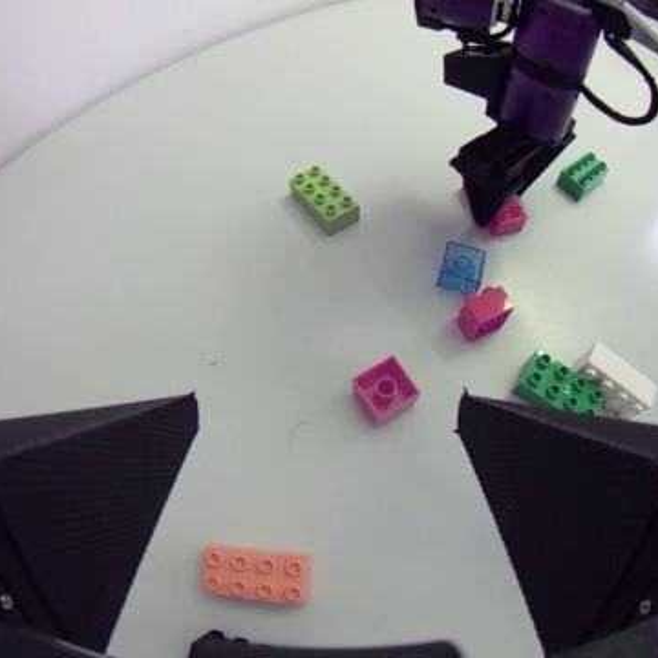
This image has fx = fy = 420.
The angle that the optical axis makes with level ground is 64°.
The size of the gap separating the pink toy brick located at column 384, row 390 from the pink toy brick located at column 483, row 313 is 55 mm.
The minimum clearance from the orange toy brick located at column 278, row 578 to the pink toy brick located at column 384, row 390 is 91 mm.
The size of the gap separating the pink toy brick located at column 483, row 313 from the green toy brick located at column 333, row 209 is 116 mm.
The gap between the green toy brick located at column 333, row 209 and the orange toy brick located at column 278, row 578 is 238 mm.
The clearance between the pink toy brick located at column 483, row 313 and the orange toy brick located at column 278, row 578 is 177 mm.
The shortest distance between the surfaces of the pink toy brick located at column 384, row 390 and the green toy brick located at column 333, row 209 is 120 mm.
